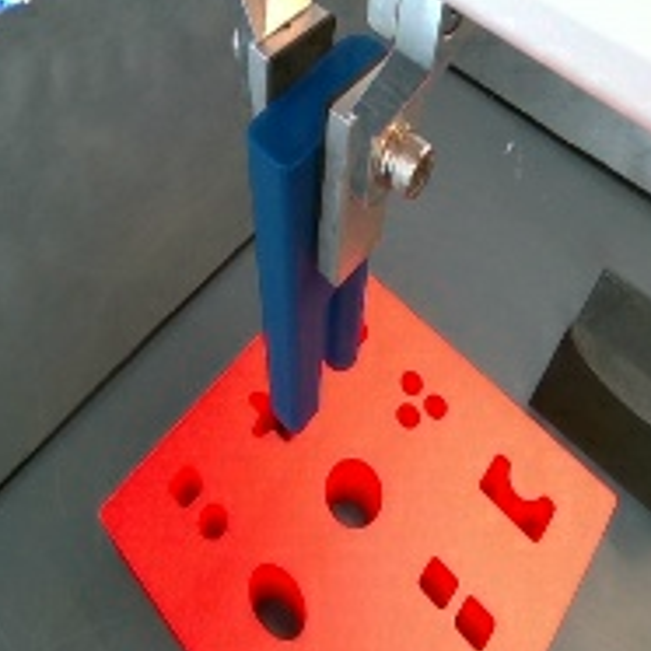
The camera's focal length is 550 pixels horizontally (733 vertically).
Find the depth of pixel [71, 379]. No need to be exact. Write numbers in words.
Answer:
Four hundred millimetres
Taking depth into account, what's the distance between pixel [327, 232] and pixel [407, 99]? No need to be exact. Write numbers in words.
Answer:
Thirty-two millimetres
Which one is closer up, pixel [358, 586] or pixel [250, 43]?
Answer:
Pixel [250, 43]
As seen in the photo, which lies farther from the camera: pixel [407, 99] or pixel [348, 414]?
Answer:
Pixel [348, 414]
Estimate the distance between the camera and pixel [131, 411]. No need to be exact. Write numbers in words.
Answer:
Four hundred thirteen millimetres
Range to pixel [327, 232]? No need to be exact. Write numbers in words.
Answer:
One hundred thirty-six millimetres
